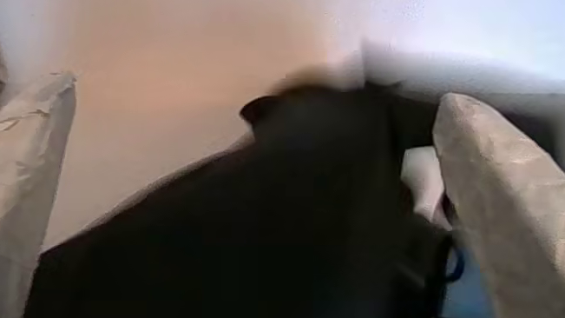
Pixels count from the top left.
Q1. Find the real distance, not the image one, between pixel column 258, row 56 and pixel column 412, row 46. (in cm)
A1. The distance is about 14.8 cm.

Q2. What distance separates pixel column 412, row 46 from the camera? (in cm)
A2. 55.3 cm.

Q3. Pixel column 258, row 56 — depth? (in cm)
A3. Looks like 53.6 cm.

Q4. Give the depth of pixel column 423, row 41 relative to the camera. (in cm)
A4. 55.2 cm.

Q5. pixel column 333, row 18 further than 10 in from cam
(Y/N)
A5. Y

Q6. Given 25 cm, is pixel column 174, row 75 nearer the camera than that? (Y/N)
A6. N

